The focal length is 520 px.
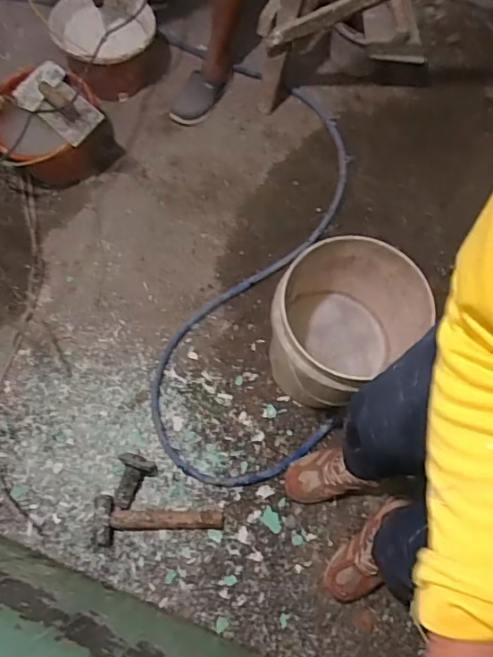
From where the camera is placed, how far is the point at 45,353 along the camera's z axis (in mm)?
1286

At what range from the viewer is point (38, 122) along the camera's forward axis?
127.0cm

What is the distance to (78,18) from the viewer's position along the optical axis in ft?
4.489

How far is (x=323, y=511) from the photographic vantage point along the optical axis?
4.016 feet

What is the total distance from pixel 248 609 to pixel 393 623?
0.326 m

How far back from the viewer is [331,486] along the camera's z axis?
3.825ft

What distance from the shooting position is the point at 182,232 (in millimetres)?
1440

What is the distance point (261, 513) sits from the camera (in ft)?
4.005

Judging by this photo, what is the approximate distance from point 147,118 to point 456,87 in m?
0.966

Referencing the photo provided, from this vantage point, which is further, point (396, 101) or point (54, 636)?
point (396, 101)

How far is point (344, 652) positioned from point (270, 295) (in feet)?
2.804

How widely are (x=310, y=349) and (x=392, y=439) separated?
0.540 m

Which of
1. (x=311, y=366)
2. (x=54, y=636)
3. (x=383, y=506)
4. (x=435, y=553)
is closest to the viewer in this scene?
(x=435, y=553)

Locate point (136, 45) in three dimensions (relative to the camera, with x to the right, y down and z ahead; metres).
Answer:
(-0.289, -0.742, 1.362)

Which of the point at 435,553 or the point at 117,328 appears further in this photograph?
the point at 117,328

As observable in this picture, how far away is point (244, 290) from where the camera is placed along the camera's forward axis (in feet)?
4.518

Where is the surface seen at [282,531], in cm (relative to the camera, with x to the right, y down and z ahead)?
(8.4, 47.6, 121.0)

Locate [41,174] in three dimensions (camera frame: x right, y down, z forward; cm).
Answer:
(-59.8, -44.9, 150.5)

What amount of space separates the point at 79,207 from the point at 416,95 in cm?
107.5

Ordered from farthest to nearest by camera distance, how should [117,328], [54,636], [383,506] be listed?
[117,328], [383,506], [54,636]

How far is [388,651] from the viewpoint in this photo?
3.738 feet

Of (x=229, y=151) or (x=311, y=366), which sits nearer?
(x=311, y=366)

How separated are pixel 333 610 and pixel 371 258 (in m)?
0.783
